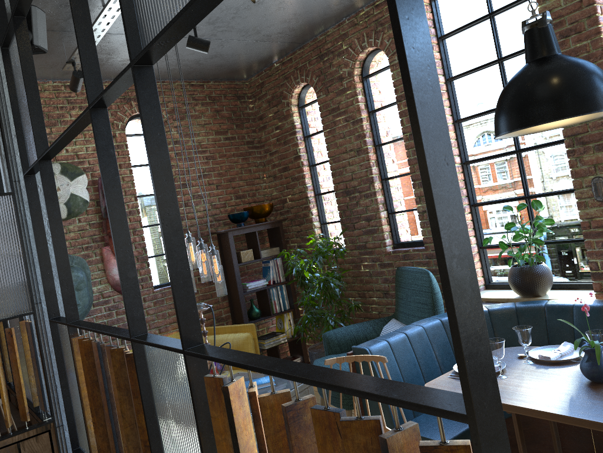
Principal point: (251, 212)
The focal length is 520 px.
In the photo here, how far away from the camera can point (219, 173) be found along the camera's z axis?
564 cm

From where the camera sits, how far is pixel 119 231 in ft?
4.83

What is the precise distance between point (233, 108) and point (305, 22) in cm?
154

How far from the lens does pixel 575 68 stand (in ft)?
7.13

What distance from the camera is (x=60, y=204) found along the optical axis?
4572 mm

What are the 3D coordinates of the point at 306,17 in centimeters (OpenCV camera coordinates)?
(46, -167, 444)

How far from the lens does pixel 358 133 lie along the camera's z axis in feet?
15.4

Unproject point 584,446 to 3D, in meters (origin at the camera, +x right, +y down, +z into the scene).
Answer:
(1.83, 1.28, 2.86)

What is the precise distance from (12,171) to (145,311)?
229 centimetres

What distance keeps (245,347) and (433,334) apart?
6.21 ft

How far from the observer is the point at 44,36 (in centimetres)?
318

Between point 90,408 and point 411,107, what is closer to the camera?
point 411,107

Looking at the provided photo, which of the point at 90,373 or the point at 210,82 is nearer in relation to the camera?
the point at 90,373

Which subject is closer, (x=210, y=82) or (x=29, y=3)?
(x=29, y=3)

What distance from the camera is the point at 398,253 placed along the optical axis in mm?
4521

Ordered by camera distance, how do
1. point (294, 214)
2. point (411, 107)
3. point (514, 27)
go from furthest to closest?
1. point (294, 214)
2. point (514, 27)
3. point (411, 107)

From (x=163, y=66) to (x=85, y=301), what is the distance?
2.32 metres

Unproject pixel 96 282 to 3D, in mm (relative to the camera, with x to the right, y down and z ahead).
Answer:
(-1431, 642, 4785)

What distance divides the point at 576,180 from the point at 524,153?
58 centimetres

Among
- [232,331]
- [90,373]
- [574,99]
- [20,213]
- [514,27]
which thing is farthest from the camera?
[232,331]

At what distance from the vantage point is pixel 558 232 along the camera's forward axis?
12.0 ft

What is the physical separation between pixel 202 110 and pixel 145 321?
4383 mm

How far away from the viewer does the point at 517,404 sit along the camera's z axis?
7.64 ft
